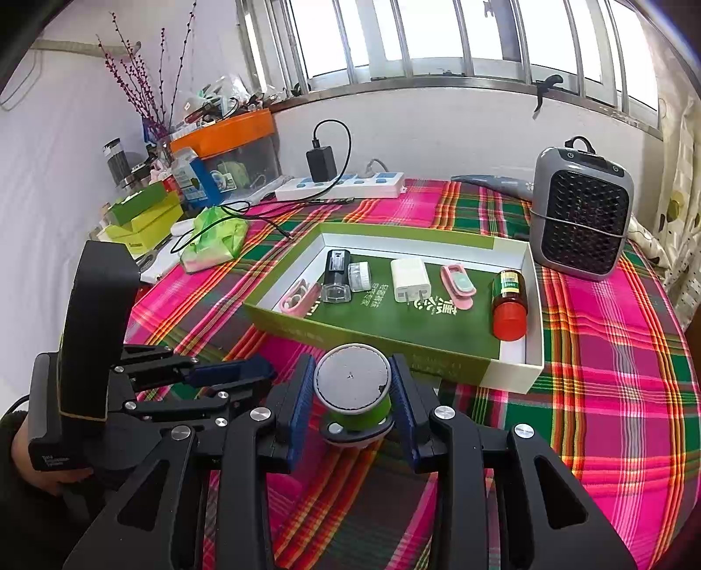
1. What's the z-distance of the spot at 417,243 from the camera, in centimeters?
Maybe 27.7 cm.
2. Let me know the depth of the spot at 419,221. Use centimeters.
That's 35.8 cm.
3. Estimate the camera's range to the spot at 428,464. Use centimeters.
The camera is 6.5 cm from the spot at 428,464.
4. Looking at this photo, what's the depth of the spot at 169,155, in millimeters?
642 mm or so.
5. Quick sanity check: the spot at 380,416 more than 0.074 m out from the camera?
yes
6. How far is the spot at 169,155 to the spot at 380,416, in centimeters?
It comes to 93.8 cm.
